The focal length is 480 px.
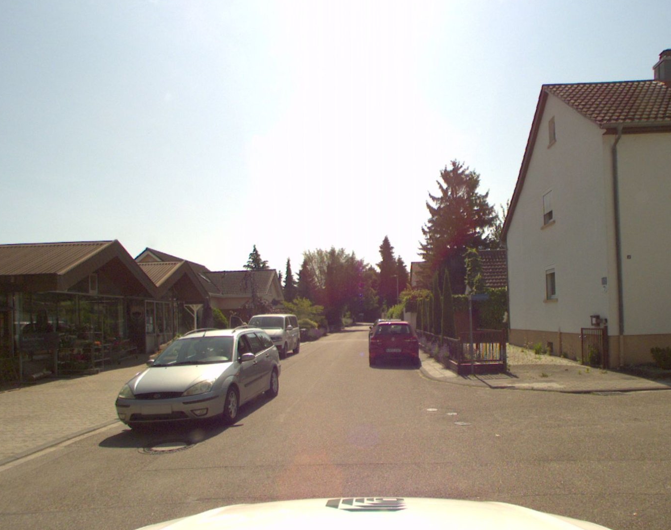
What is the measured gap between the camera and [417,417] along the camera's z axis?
23.7ft

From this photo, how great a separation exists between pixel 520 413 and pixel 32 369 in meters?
15.4

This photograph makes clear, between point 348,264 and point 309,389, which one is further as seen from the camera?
point 348,264

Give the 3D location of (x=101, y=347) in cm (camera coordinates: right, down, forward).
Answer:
(-778, 279, 1632)

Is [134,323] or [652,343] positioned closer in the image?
[652,343]

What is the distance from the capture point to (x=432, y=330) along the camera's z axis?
702 inches

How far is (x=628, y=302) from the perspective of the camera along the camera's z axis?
12441mm

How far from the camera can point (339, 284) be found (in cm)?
6602

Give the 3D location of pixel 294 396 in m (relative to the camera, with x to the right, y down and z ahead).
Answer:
(-0.82, 2.70, 9.73)

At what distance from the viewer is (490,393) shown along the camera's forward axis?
31.0ft

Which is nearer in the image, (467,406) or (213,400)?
(213,400)

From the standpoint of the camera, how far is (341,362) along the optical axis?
55.9 ft

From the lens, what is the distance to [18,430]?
7.83 metres

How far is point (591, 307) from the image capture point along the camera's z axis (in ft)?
44.6

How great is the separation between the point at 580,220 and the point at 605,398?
296 inches

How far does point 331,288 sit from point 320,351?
38822 millimetres

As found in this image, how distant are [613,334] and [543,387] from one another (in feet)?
12.7

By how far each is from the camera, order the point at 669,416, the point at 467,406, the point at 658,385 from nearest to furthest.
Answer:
the point at 669,416
the point at 467,406
the point at 658,385

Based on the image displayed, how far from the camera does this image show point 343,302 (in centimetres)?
6767

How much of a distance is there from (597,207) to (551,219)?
4068 millimetres

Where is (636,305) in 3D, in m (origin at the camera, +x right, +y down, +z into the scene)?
(8.13, 1.08, 12.43)

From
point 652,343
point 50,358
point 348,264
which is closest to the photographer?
point 652,343

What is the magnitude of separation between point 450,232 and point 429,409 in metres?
47.6
